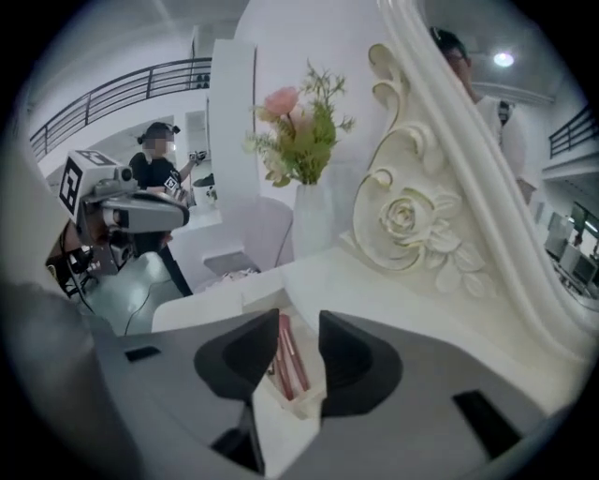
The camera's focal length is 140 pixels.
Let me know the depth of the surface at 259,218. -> 0.712 metres
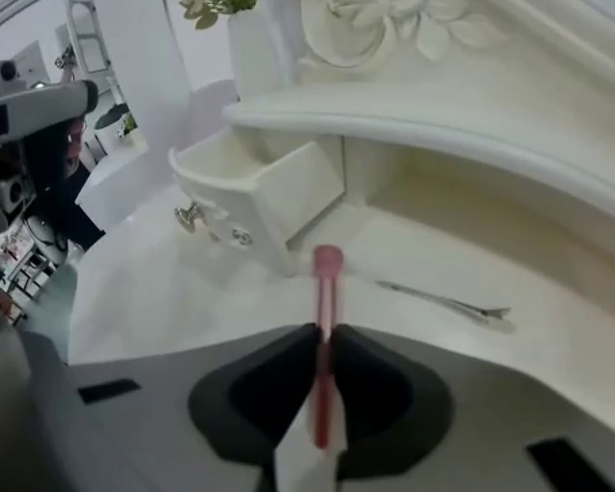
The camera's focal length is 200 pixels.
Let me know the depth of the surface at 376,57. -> 0.146 metres
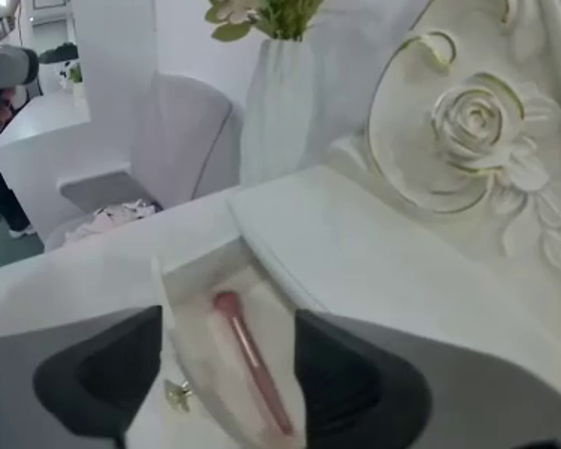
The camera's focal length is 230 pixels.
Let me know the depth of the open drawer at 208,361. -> 0.155 metres
